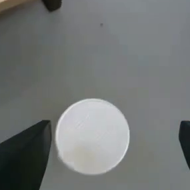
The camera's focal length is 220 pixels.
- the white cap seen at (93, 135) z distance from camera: 5.3 inches
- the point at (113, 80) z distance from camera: 8.1 inches
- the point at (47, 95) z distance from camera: 7.6 inches
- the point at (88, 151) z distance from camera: 5.2 inches
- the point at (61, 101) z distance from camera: 7.7 inches
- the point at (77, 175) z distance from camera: 7.6 inches
